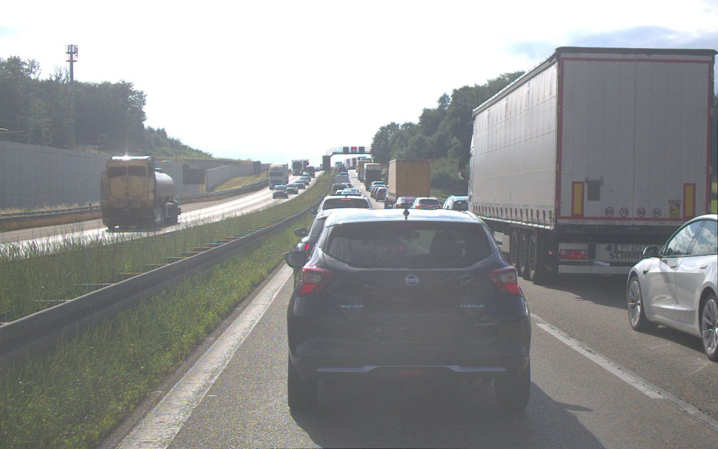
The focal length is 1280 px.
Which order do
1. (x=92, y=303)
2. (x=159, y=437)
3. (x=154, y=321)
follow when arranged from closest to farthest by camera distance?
(x=159, y=437)
(x=92, y=303)
(x=154, y=321)

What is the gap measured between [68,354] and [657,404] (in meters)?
4.51

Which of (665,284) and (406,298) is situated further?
(665,284)

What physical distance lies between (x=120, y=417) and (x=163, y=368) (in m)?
2.77

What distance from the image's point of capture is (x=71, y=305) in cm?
996

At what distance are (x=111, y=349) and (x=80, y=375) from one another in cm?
124

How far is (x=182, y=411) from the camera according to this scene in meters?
9.31

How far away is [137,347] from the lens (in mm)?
10837

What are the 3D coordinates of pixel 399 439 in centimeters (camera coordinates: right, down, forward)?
(28, 141, 827)

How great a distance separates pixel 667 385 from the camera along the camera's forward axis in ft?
35.6

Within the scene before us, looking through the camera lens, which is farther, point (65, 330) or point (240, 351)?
point (240, 351)

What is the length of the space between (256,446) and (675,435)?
2789 mm

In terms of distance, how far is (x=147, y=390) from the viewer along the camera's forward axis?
9949 millimetres

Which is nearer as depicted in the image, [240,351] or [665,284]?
[240,351]

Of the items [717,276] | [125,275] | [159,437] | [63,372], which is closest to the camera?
[159,437]

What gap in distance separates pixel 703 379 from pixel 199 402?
14.6 ft

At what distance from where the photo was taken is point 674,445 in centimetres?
815

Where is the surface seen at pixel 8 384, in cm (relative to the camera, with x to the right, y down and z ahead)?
(-202, 95, 741)

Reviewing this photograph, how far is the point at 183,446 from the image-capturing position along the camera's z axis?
26.1 feet

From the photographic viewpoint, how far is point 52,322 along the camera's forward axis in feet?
29.4

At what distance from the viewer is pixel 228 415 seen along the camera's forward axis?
9.16 m

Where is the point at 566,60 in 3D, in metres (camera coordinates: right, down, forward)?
(3.43, -2.59, 20.96)

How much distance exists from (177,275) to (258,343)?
218 centimetres
